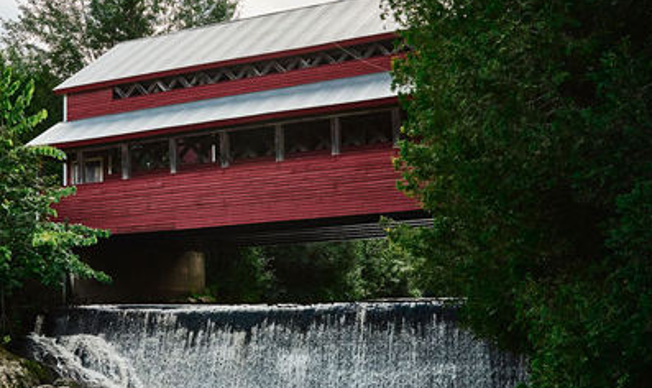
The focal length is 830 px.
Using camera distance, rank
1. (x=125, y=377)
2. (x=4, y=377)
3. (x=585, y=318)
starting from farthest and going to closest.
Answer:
(x=125, y=377)
(x=4, y=377)
(x=585, y=318)

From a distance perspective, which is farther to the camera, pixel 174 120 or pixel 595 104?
pixel 174 120

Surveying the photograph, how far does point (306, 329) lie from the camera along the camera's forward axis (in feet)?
46.3

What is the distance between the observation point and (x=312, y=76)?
20085 mm

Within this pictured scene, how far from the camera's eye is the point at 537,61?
827 centimetres

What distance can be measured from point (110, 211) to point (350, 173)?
6.35 meters

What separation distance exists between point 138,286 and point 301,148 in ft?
19.4

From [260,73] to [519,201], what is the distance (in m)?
13.3

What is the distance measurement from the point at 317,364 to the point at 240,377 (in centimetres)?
143

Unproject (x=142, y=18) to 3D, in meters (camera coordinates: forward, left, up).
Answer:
(39.79, 8.92, 8.49)

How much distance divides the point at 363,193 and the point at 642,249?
34.9ft

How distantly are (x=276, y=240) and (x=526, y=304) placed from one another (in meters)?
15.6

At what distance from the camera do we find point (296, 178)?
712 inches

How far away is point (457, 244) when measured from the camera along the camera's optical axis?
10.6 m

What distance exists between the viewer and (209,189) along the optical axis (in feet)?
62.1

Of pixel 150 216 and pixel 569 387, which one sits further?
pixel 150 216

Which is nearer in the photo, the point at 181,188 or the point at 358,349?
the point at 358,349

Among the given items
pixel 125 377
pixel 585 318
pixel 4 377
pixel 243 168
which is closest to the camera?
pixel 585 318

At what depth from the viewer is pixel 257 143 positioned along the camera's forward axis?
23936mm

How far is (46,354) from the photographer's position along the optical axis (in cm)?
1552

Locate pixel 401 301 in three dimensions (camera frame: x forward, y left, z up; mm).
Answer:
(13974, -1243, -1783)

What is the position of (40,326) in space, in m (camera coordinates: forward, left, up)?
(17.06, 5.97, -2.77)

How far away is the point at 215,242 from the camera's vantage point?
24.0 meters
